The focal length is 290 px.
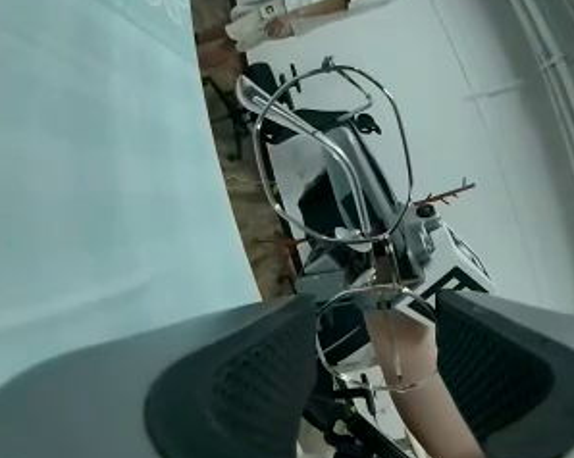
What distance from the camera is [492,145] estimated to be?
2124 millimetres

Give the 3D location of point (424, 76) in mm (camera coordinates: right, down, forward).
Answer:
(1219, -1384, 2187)

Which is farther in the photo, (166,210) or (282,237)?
(282,237)

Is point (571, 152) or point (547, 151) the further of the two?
point (547, 151)

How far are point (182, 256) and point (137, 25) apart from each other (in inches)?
12.21

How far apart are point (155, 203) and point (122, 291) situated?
0.109 meters

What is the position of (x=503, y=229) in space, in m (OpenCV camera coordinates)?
(1.945, 0.104, 2.215)

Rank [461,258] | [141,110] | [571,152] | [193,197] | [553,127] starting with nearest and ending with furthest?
[461,258]
[141,110]
[193,197]
[571,152]
[553,127]

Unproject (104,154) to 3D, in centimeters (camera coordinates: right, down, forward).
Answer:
(-18.7, -6.5, 28.3)

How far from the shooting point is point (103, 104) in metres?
0.283

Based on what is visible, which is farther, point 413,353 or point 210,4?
point 210,4

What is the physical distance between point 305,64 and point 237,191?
1.391 m

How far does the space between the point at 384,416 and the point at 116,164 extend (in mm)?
2683

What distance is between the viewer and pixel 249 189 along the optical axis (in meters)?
2.250

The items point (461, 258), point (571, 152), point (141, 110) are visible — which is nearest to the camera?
point (461, 258)

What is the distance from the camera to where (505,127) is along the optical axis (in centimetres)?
205.8

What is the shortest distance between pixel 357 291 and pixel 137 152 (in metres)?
0.280

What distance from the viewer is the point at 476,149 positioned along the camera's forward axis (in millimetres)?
2171

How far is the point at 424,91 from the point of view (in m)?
2.213

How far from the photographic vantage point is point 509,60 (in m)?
1.917

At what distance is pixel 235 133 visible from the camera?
78.09 inches

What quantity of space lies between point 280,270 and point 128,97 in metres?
2.124

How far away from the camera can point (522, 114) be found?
1982 millimetres
